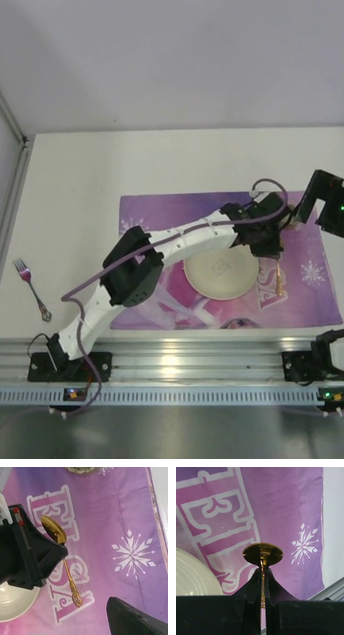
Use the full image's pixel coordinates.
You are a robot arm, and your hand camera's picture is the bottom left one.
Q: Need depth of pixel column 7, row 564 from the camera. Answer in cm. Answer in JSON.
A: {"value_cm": 24.4}
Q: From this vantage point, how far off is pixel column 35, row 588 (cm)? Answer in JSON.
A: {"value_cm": 41.3}
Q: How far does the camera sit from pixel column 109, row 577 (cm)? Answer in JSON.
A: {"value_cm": 39.6}
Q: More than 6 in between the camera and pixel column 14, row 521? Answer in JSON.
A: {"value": true}
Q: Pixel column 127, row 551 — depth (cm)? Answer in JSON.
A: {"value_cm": 39.1}
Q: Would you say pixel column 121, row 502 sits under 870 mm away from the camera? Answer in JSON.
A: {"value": true}
